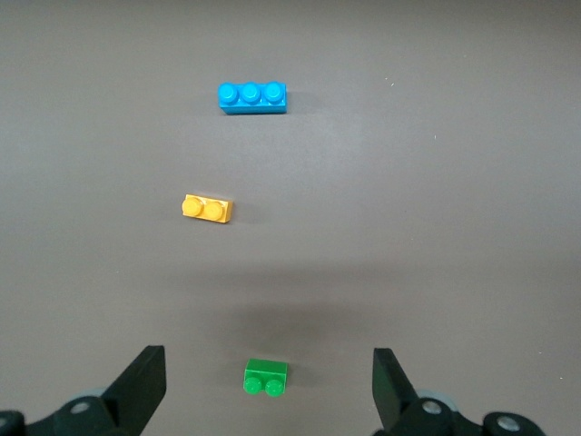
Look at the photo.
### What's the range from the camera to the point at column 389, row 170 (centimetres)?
53.6 cm.

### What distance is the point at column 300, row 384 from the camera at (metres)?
0.566 m.

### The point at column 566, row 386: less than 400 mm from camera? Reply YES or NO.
NO.

